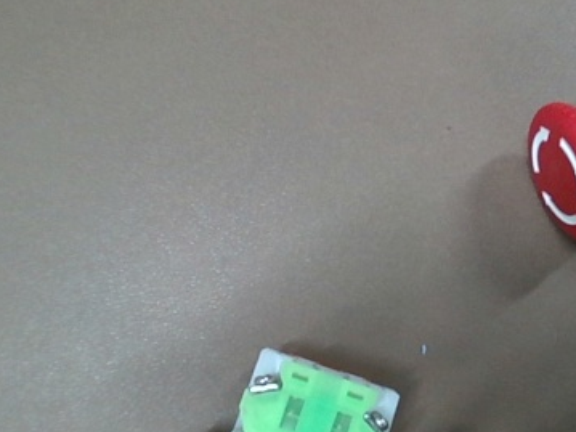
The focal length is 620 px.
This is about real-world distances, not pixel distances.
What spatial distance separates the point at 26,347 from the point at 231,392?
0.058m

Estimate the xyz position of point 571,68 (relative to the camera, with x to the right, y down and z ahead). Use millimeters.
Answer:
(87, -45, 183)

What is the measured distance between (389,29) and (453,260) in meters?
0.073

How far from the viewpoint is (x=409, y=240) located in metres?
0.178

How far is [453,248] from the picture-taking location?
177mm

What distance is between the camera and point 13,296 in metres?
0.181

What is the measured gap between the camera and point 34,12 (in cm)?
19.5

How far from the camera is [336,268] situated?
0.177 meters

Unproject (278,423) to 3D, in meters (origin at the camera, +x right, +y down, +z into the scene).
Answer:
(-0.002, 0.048, 0.142)

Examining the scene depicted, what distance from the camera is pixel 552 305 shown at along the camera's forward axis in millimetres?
172

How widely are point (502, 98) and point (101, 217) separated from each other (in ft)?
0.403

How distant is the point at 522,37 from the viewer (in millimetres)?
186

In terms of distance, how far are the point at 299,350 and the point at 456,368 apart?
4.5 cm

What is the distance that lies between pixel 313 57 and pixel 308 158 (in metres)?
0.031

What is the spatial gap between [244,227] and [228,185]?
0.013 meters

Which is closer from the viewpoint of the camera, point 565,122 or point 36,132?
point 565,122

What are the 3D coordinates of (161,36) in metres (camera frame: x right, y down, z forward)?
(-0.037, -0.053, 0.192)

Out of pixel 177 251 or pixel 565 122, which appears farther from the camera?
pixel 177 251

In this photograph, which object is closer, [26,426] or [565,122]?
[565,122]

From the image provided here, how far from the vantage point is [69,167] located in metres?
0.186

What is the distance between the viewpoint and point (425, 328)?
0.173 meters
